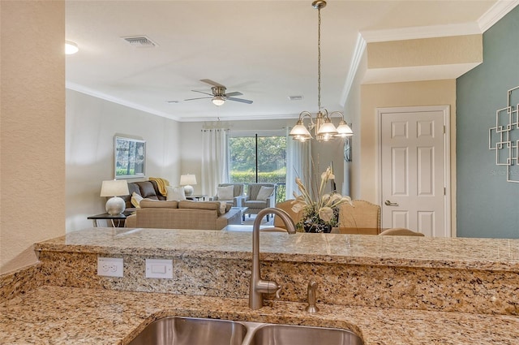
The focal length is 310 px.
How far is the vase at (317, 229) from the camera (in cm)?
242.2
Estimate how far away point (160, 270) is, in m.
1.178
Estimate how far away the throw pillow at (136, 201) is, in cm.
558.2
